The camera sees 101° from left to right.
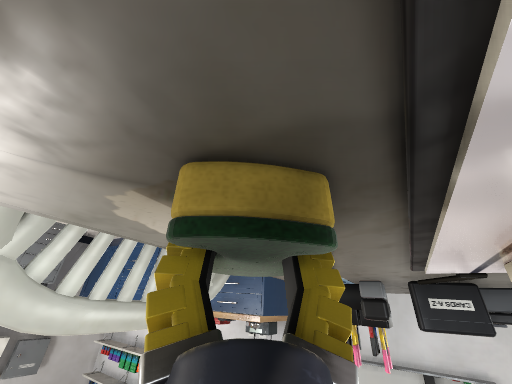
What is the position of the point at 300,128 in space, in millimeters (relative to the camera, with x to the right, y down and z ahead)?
(14, -21, 68)

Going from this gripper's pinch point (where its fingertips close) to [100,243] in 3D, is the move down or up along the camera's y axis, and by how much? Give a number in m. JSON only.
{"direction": "down", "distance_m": 0.064}

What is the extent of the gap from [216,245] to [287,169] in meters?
0.041

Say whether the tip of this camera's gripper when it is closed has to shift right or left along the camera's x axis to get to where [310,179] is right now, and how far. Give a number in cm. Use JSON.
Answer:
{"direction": "right", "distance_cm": 2.5}

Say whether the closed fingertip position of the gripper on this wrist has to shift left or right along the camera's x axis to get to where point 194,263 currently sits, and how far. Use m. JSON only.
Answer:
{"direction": "left", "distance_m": 0.022}

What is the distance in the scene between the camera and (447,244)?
140 millimetres

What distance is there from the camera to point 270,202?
0.077 meters

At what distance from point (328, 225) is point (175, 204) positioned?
0.190 feet

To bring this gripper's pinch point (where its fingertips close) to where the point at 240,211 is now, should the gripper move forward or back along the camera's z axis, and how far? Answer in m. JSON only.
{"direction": "back", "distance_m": 0.045}

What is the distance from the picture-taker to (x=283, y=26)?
44 millimetres

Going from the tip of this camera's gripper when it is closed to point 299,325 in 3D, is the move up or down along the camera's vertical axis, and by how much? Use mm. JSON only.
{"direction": "down", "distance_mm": 18}

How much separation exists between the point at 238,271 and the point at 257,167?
0.261ft

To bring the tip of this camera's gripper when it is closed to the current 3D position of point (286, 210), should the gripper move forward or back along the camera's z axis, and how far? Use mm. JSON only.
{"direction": "back", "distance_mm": 43}

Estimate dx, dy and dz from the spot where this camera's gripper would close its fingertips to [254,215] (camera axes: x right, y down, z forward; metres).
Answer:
(0.002, -0.019, -0.044)

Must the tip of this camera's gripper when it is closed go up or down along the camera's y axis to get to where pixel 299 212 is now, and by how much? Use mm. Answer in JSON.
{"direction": "up", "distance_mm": 20}

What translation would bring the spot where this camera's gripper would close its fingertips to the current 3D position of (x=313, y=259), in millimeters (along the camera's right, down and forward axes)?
(30, 4, -22)

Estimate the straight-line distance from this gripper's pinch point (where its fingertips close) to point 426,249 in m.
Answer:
0.148

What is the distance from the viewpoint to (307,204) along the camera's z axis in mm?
80

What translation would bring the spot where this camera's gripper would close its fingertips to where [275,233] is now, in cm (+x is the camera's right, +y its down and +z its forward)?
(1.0, -1.3, -4.8)

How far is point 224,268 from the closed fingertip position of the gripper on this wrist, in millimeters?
28
